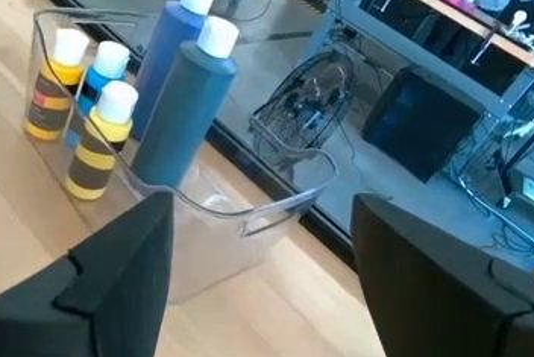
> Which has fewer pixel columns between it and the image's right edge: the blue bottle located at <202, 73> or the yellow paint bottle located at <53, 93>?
the blue bottle
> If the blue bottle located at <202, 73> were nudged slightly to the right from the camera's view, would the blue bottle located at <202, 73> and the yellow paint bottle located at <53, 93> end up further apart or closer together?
further apart
